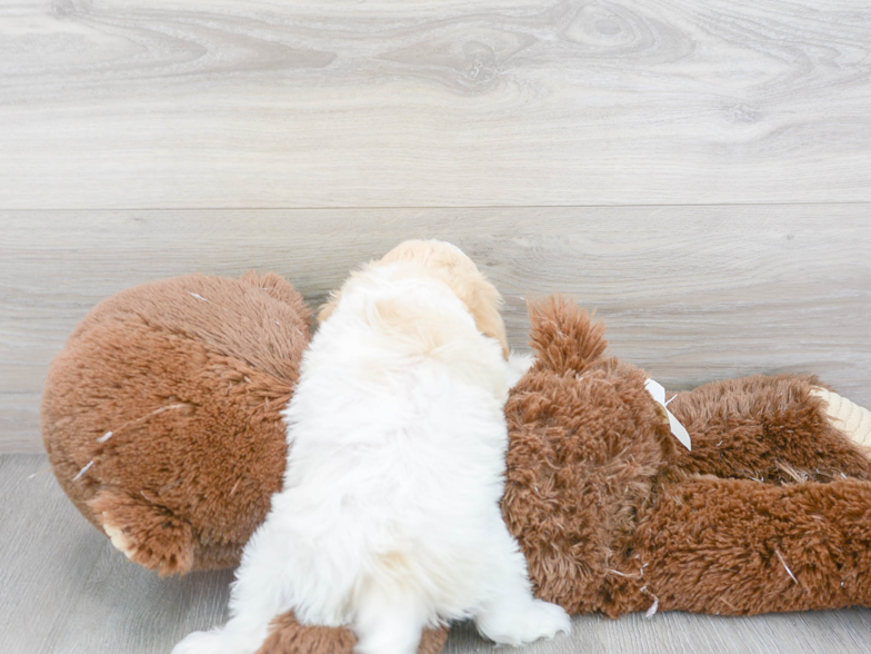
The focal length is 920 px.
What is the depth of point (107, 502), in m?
0.444
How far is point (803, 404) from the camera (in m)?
0.548
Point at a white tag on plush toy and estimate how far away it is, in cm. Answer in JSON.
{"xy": [671, 418], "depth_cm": 51.2}
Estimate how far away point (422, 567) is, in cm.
42.3
